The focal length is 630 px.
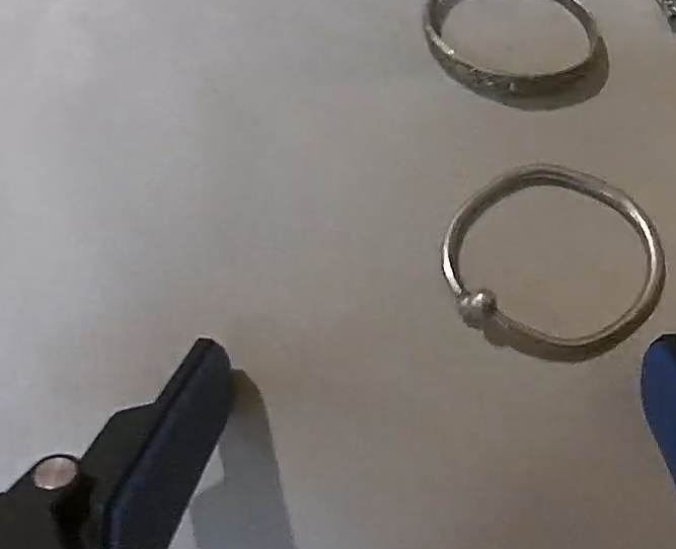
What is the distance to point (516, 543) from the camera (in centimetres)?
10.7

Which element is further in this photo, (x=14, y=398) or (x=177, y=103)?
(x=177, y=103)

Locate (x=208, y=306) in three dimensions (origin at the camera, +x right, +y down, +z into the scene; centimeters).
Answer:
(-2.8, 0.7, 13.3)

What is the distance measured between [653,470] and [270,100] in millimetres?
125

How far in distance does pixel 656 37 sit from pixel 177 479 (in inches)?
6.57

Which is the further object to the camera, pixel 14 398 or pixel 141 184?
pixel 141 184

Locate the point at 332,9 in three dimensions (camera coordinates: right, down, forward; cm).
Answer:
(-0.3, -7.6, 16.8)

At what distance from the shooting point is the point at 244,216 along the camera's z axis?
0.142m

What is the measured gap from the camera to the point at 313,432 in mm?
120

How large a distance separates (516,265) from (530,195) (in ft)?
0.060

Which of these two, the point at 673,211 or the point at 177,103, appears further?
the point at 177,103

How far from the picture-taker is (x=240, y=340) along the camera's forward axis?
0.424ft

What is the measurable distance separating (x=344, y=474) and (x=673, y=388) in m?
0.063

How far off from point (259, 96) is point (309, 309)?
0.060 m

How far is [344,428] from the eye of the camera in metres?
0.120

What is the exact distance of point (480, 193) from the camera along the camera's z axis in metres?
0.137

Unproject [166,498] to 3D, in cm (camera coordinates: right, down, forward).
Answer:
(-2.7, 3.6, 9.1)

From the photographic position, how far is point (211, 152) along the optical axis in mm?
150

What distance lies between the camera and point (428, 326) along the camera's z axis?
0.127m

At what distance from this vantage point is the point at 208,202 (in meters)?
0.144

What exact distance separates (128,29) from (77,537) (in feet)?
0.490
